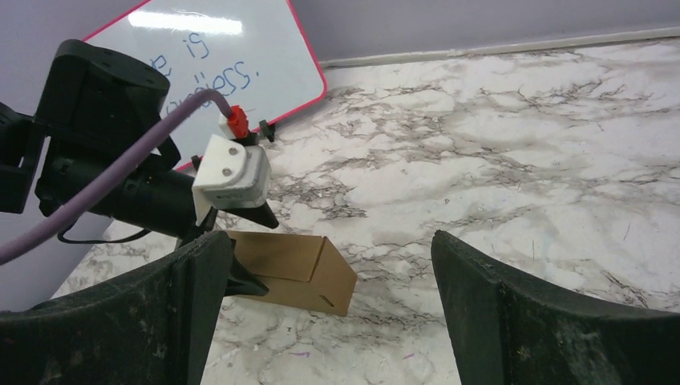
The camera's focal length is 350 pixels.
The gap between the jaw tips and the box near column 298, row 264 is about 0.200 m.
